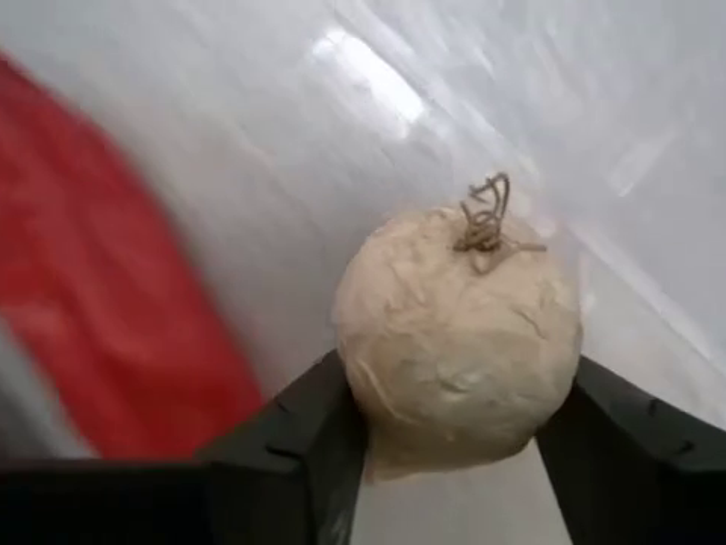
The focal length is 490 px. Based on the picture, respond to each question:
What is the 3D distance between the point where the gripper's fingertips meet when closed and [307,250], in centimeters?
5.0

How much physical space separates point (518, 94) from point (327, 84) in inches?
2.00

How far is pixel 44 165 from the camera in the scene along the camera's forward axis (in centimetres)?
11.4

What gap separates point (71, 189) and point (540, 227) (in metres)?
0.12

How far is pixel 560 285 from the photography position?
76mm

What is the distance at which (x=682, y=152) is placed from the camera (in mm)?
127

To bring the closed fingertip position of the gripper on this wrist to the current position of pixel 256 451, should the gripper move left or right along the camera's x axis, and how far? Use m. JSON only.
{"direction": "left", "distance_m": 0.031}

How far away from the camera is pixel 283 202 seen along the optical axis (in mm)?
135

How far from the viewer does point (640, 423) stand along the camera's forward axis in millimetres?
64

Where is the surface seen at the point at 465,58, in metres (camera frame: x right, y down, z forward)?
(0.027, -0.057, 0.128)

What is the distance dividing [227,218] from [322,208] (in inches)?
1.03

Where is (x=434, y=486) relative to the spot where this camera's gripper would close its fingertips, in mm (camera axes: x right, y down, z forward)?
(3, 44, 35)

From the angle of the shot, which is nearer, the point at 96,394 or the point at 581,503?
the point at 581,503

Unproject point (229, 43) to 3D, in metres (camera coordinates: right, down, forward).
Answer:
(-0.035, -0.060, 0.130)

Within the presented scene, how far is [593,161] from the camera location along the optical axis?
129 mm

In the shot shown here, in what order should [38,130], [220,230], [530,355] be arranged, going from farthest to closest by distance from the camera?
[220,230] → [38,130] → [530,355]

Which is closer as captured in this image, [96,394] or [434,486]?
[96,394]

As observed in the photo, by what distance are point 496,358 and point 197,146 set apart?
10.1cm

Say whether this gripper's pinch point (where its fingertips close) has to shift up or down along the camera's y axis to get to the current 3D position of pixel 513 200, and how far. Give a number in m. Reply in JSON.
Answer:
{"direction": "up", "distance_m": 0.039}

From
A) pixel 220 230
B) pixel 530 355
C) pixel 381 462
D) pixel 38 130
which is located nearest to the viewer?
pixel 530 355

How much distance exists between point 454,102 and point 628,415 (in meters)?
0.09

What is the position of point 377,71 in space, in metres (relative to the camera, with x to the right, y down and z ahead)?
(0.004, -0.053, 0.129)

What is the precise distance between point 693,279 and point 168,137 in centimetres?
15.0

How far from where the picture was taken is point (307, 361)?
14.0cm

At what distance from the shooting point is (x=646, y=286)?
0.13 meters

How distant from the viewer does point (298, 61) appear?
0.13m
